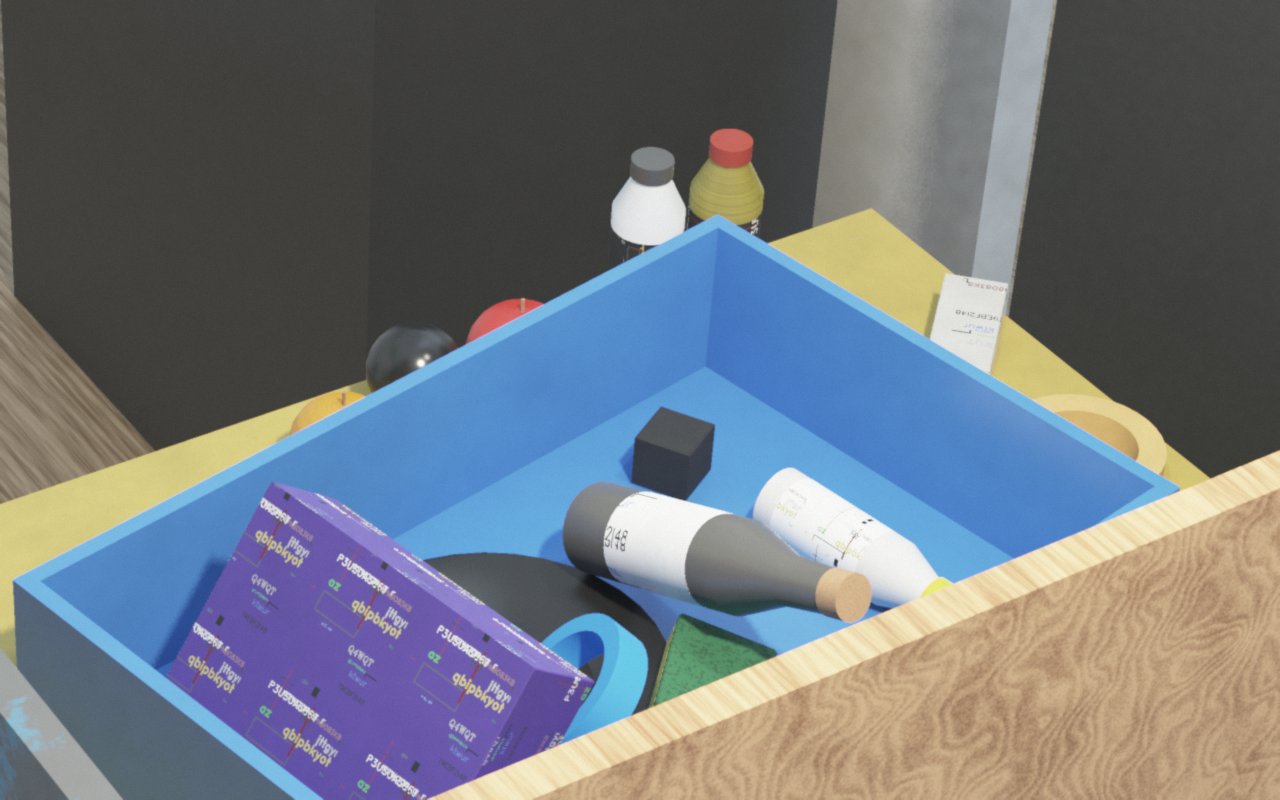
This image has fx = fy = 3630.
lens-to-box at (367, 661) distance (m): 2.07
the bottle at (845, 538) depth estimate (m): 2.33
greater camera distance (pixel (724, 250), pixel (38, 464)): pixel (38, 464)
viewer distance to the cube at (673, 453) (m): 2.40
